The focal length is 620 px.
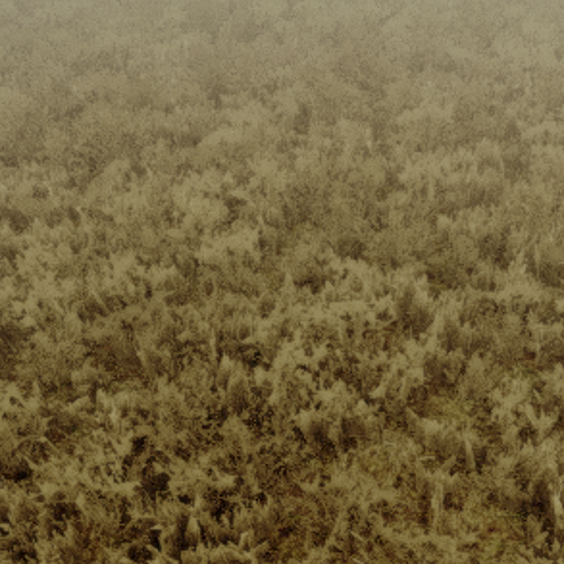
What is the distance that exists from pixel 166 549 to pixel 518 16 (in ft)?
31.6

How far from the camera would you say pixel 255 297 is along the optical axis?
4.96 meters

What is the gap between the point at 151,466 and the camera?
153 inches

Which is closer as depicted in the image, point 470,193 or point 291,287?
point 291,287

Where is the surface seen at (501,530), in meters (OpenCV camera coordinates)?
(1.28, 1.44, 3.47)

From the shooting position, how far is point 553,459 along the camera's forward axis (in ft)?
11.0

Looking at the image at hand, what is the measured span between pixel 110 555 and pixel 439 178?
4.50 meters

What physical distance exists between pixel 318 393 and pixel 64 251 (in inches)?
110

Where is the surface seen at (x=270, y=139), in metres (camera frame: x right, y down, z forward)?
(-0.11, -1.54, 6.71)

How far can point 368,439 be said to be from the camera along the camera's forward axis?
4.08 m

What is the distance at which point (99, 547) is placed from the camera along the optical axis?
3.68m

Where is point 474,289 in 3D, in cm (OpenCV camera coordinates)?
(155, 6, 486)

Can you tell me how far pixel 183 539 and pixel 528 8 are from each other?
34.3 feet

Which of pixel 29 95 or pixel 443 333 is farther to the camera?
pixel 29 95

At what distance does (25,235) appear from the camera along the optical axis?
19.1 ft

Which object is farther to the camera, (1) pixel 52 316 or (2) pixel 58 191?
(2) pixel 58 191

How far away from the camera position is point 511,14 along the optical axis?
9649 millimetres

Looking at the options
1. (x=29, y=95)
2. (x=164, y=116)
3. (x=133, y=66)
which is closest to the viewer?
(x=164, y=116)

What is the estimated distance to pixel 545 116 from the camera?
22.8 feet

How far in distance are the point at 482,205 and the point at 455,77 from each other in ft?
10.6

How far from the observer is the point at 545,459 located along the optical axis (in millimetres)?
3384

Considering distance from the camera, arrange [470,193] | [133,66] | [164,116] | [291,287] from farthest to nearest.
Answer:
[133,66] > [164,116] > [470,193] > [291,287]

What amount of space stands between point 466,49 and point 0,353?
763 centimetres
